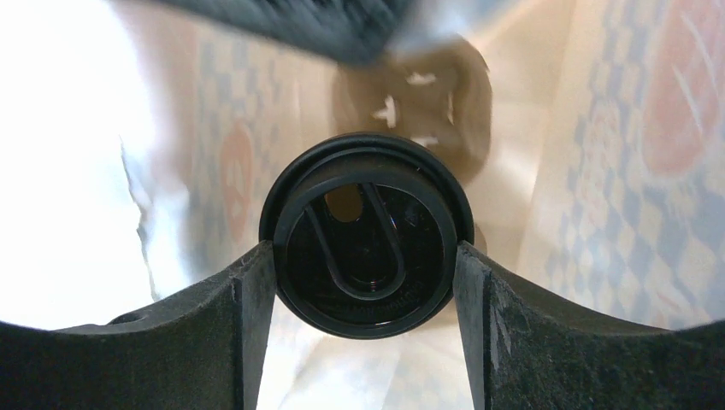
1. Does the spot at x=551, y=301 fall at a range of less than 50mm from the camera? (yes/no)
no
2. Could you check if the spot at x=327, y=145 is closer to the camera than 200mm? (yes/no)
yes
3. The spot at x=221, y=291 to the spot at x=327, y=145, how far, in mm? Just the number.
73
4. Between the spot at x=586, y=331 and the spot at x=448, y=205, what's closest to the camera?
spot at x=586, y=331
5. Checking: how far is the spot at x=221, y=291 from my camera right now, in mm? Just the number.
92
6. What depth does the camera see the spot at x=350, y=254 at, in mm? Just the number.
147
7. Tell me how far into the scene the spot at x=321, y=167 sits, measured from the camera. Answer in mm. Just the number.
142
